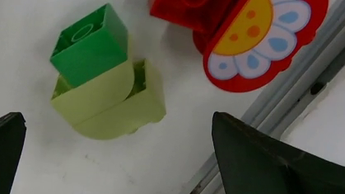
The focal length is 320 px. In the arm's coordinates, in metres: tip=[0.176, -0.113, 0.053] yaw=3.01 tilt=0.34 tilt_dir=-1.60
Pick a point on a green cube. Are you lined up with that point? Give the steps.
Green cube: at (89, 45)
Where the gripper would land: (117, 101)
Gap right in the image ≈ -0.011 m
Gap up in the image ≈ 0.032 m
Image right, in the arm's axes = (cos(yaw), sin(yaw)) = (cos(3.01), sin(3.01)) = (-0.991, 0.131)
Image up, in the arm's axes = (-sin(yaw), cos(yaw)) = (-0.131, -0.991)
Move = gap right × image right + gap up × image up = -0.011 × (-0.991, 0.131) + 0.032 × (-0.131, -0.991) = (0.007, -0.033) m
Target = tip + move = (0.176, -0.113) + (0.007, -0.033) = (0.183, -0.146) m
Length of the move = √(0.007² + (-0.033)²) = 0.034 m
Lined up (within 0.02 m)? 0.034 ≥ 0.02, so no
